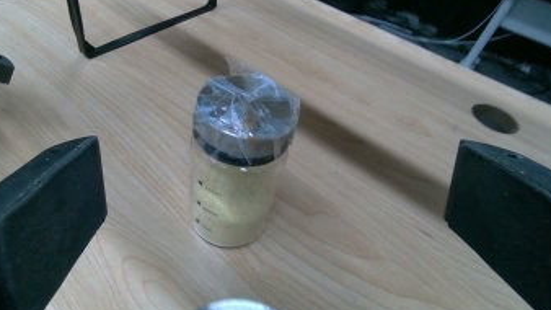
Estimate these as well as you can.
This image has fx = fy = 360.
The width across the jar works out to 5.2 centimetres.
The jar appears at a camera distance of 18.4 centimetres.
